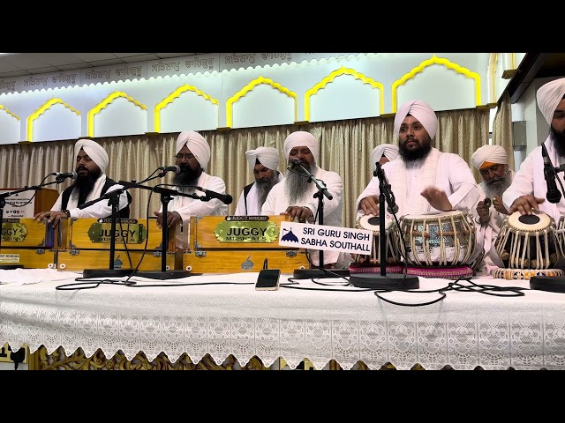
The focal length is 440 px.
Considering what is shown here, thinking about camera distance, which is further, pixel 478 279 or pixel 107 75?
pixel 107 75

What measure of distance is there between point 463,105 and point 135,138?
4.91 metres

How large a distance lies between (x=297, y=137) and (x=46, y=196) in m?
2.22

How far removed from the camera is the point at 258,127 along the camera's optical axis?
643 centimetres

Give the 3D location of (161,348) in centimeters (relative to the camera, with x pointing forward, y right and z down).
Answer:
(149, -41, 47)

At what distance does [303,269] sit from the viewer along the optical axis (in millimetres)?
2184

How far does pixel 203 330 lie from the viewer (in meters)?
1.48

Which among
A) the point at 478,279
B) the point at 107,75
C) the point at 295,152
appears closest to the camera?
the point at 478,279

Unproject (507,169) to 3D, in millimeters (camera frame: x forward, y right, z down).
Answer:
(4359, 2251, -420)

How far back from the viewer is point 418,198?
2.73m

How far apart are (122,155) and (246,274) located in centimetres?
556

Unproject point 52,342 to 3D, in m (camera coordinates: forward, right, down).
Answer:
(1.59, -0.84, 0.48)

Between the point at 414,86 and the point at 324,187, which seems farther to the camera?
the point at 414,86

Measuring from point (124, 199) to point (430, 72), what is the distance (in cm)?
437

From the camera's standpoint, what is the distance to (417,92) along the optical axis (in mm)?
5812

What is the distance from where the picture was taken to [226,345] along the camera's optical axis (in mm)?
1452

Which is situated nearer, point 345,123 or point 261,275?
point 261,275

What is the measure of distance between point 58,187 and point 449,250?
7.08 meters

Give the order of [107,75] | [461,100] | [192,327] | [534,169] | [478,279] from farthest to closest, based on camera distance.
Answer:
[107,75]
[461,100]
[534,169]
[478,279]
[192,327]

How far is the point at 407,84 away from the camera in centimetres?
587

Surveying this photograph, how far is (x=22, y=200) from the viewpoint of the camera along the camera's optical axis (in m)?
2.96

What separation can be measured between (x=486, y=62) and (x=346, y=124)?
1.95 metres

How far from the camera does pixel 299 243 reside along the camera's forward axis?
1.63 metres
